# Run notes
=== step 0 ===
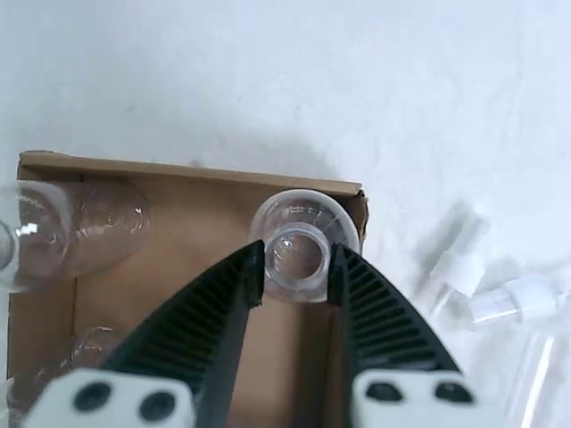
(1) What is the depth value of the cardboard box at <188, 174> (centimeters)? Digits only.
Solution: 18.2
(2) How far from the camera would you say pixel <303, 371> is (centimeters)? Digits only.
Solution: 23.5
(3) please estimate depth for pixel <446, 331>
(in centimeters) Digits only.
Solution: 23.2
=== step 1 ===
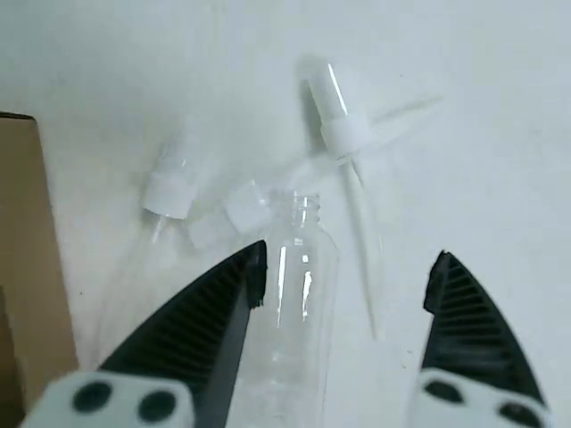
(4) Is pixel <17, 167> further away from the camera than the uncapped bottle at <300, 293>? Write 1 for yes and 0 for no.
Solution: 0
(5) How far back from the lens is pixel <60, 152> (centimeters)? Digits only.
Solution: 20.8
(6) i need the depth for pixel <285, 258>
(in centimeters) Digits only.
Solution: 22.2
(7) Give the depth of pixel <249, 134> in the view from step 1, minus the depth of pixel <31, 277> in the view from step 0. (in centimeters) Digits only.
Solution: 4.7
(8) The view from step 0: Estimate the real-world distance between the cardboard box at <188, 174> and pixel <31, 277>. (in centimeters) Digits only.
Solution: 7.6
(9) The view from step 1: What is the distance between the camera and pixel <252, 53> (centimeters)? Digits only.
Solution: 20.6
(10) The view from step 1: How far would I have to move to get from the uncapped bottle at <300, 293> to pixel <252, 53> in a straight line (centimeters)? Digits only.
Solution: 13.1
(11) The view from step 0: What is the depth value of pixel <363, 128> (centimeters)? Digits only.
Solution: 23.1
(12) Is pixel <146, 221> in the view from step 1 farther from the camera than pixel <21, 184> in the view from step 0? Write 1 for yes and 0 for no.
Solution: 1
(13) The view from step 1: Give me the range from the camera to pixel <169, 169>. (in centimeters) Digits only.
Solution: 19.1
